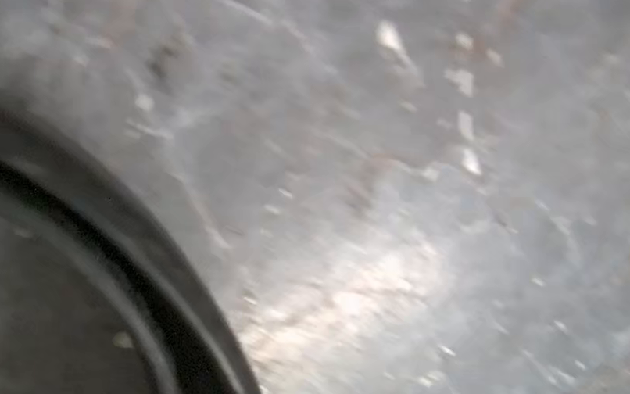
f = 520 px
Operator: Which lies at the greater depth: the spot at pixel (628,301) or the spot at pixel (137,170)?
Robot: spot at pixel (628,301)
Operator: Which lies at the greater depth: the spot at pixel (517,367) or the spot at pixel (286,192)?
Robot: spot at pixel (517,367)
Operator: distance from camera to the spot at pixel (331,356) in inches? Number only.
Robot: 4.0
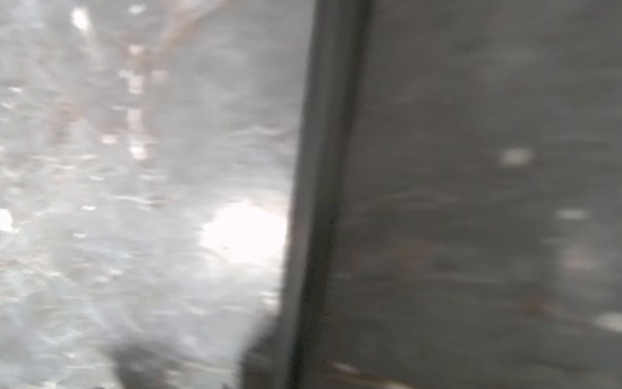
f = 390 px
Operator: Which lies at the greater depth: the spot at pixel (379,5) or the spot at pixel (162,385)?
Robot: spot at pixel (162,385)
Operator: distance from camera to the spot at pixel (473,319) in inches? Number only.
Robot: 3.0
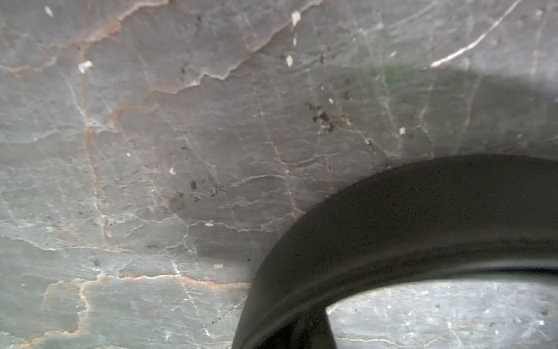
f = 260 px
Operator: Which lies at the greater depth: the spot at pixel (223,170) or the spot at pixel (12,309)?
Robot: spot at pixel (12,309)
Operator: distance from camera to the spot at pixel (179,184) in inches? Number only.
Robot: 3.5
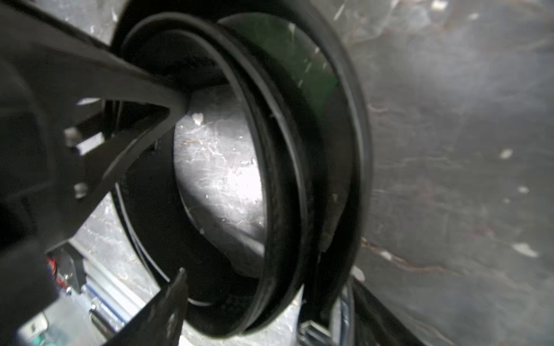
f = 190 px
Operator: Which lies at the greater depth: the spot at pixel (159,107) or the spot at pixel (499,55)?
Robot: spot at pixel (159,107)
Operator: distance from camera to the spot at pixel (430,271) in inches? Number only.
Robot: 3.1
